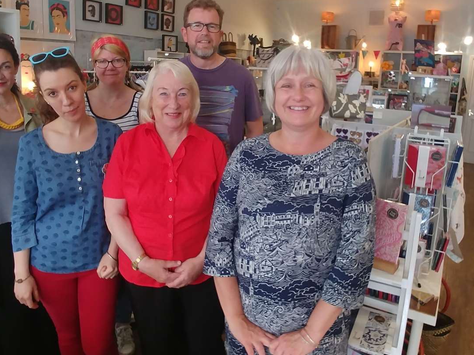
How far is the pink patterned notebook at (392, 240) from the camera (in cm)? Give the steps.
Edge pixels: (392, 201), (383, 270)
Physical size ≈ 24.0 cm
Apparent size = √((392 − 383)² + (270 − 201)²) = 70 px
Focal length ≈ 400 px
Depth = focal length × physical size / apparent size = 400 × 24.0 / 70 = 137.1 cm
